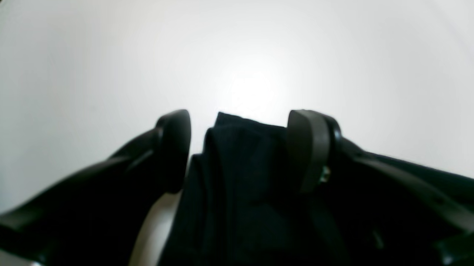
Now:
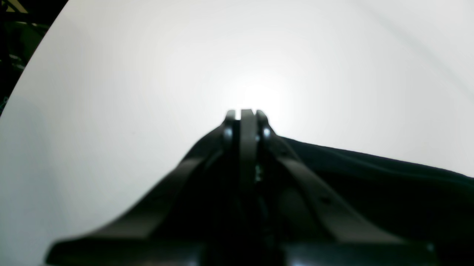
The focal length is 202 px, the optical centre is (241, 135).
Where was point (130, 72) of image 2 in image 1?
[99, 22]
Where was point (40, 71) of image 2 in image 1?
out of view
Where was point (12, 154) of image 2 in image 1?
out of view
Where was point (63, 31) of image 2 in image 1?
out of view
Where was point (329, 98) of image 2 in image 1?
[361, 81]
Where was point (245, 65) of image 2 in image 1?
[256, 26]
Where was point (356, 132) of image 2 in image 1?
[391, 128]
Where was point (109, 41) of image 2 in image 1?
out of view
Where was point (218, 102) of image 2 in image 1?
[218, 74]
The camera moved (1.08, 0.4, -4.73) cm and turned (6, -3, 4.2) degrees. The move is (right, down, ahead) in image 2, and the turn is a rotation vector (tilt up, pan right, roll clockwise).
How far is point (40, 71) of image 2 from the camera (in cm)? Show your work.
In image 1: out of view, so can't triangulate
Estimated depth ~ 22.3 cm
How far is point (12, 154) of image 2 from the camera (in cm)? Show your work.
In image 1: out of view, so can't triangulate
Estimated depth ~ 19.5 cm
